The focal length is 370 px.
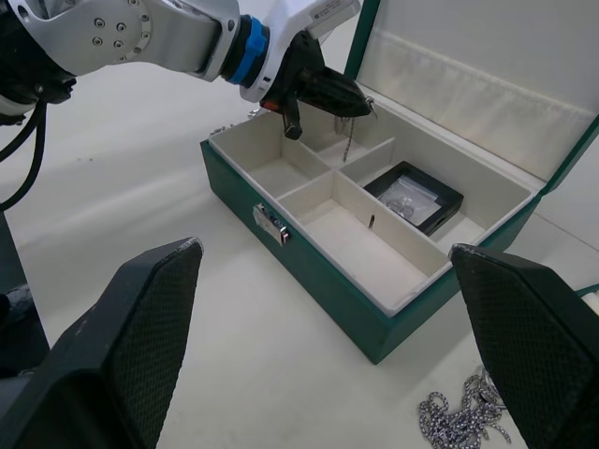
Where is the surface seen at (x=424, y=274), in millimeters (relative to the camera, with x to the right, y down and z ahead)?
(99, 42, 292)

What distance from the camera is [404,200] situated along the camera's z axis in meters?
0.34

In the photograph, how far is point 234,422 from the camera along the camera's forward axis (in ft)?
0.74

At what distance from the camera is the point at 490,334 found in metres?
0.08

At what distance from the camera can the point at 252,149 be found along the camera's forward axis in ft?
1.18

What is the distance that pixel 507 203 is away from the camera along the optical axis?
0.982 ft

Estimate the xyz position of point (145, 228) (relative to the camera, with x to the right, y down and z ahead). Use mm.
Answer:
(-140, 6, 332)

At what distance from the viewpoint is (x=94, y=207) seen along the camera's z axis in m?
0.35

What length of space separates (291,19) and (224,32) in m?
0.05

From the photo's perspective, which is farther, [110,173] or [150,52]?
[110,173]

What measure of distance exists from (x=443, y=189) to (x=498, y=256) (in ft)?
0.87

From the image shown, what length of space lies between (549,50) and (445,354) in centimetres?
22.9

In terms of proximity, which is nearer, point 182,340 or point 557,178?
point 182,340

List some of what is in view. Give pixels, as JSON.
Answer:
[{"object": "loose chains", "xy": [463, 419]}]

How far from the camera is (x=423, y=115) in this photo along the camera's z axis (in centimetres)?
34.9

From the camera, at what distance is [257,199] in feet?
0.92

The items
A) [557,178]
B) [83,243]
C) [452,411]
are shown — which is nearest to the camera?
[452,411]

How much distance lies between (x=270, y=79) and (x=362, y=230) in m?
0.15
